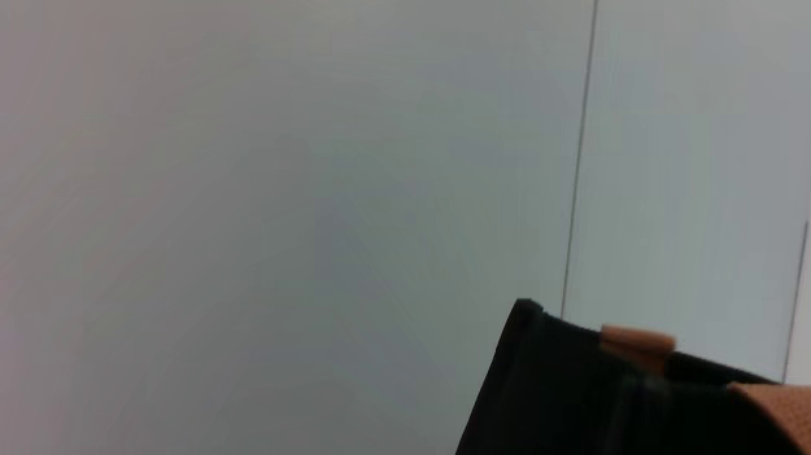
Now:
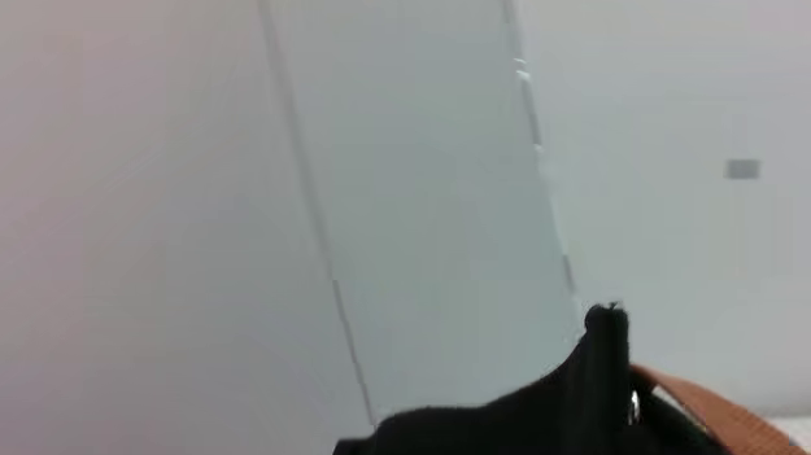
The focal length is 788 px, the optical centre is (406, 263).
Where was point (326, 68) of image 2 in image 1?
out of view
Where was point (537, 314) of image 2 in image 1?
[739, 247]
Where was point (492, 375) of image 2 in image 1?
[674, 285]
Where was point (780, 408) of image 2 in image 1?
out of view
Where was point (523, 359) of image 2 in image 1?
[710, 286]
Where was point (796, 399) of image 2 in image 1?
out of view
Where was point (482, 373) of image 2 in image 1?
[665, 279]
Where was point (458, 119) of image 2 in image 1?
[730, 4]
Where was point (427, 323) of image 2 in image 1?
[630, 200]
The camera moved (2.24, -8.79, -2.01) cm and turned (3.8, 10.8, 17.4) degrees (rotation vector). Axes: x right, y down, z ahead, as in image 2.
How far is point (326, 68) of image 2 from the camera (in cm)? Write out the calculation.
Same point in image 1: out of view, so can't triangulate
Estimated depth ≈ 57.2 cm
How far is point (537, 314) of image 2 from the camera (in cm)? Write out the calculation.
Same point in image 1: (739, 247)
Lens distortion: small
With the camera's turn undone = (739, 247) rotated by (-3.8, -10.8, -17.4) degrees = (566, 227)
Disparity in y = 227 − 314 = -87 px
Pixels from centre = 227 − 263 = -36 px
Depth = (focal length × move down − pixels from centre × move ahead) ÷ disparity = (788 × (-8.79) − (-36) × (-2.01)) ÷ (-87) = (-6926.52 − 72.36) ÷ (-87) = -6998.88 ÷ (-87) = 80.4 cm
